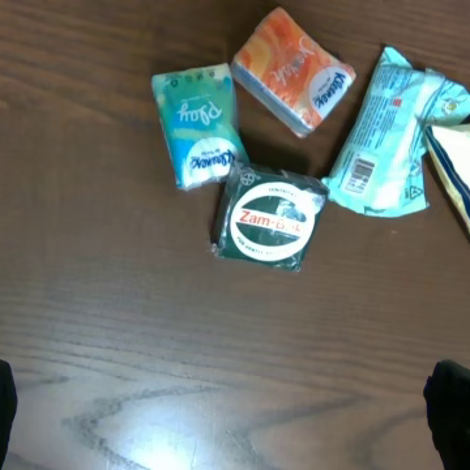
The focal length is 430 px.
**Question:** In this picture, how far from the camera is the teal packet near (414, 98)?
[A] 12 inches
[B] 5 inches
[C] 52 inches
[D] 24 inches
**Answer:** [A] 12 inches

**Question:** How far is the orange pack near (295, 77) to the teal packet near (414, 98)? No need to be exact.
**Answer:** 3 inches.

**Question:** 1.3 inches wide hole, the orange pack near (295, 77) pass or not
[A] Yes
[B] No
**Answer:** [B] No

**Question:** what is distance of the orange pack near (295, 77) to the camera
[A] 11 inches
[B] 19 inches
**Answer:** [A] 11 inches

